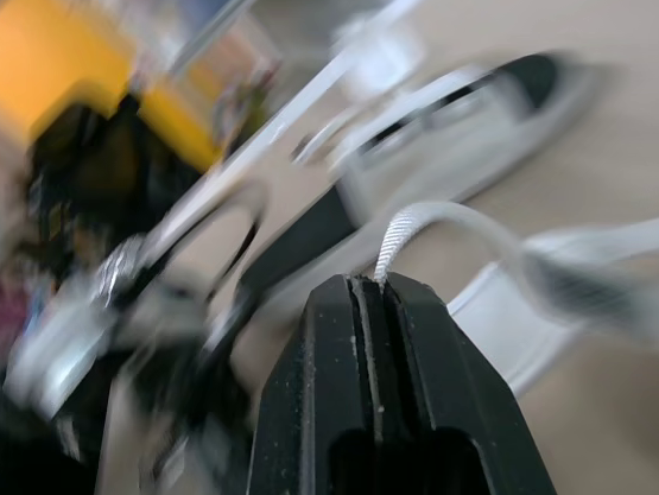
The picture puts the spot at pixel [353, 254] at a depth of 28.5 centimeters.
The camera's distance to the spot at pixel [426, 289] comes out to 8.2 centimeters.
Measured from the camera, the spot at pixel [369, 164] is 26.2 centimeters away.
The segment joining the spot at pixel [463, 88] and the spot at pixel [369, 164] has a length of 7.0 centimeters.
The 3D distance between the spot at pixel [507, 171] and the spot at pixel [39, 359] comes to 25.9 centimeters.
